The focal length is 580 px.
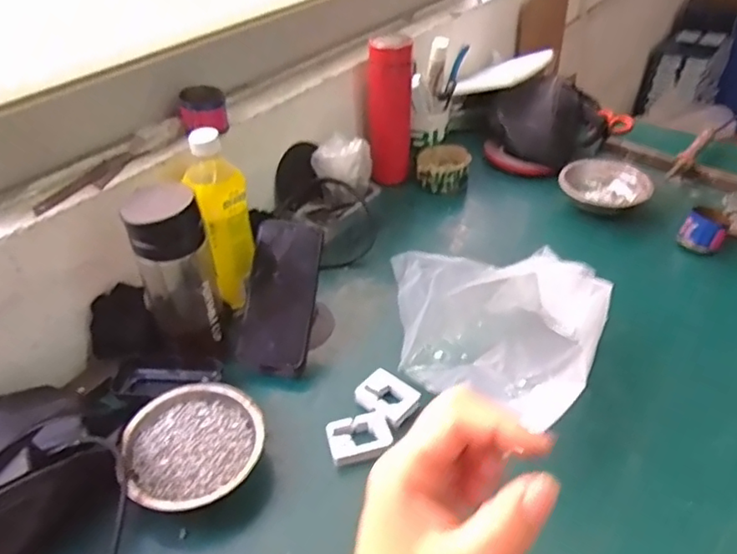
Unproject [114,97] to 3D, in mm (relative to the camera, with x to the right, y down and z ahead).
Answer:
(-283, -199, 650)

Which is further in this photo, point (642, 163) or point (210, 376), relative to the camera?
point (642, 163)

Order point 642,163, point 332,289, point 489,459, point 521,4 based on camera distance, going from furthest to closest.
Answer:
point 521,4 → point 642,163 → point 332,289 → point 489,459

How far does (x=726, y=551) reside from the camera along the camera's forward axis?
0.493 m

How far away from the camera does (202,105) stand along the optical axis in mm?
676

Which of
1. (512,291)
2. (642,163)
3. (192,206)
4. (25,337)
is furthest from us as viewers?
(642,163)

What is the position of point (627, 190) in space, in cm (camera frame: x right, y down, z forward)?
(40.0, -13.4, 90.4)

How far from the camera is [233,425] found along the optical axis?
56.3 cm

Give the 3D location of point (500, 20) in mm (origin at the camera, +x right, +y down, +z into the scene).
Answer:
(275, -531, 1212)

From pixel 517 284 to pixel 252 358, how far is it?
0.321m

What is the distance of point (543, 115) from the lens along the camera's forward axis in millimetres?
1004

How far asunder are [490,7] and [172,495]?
3.441ft

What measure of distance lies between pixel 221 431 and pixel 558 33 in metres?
1.369

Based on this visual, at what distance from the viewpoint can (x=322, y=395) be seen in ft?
2.158

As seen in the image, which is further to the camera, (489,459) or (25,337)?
(25,337)

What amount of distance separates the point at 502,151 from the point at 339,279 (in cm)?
41.3

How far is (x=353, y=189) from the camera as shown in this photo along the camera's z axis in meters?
0.834

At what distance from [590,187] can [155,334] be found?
0.678 metres

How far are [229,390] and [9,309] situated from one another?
0.233 m

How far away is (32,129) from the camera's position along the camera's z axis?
59.3 centimetres

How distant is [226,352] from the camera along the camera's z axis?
66.1cm

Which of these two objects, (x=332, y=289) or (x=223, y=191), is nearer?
(x=223, y=191)

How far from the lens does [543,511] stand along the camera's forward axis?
0.751 feet
